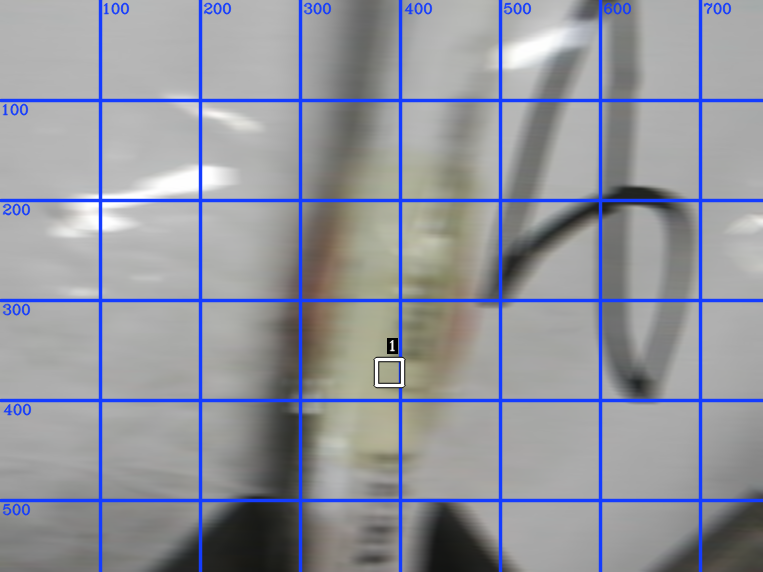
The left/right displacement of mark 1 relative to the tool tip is 6 mm right.
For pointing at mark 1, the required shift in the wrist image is up.
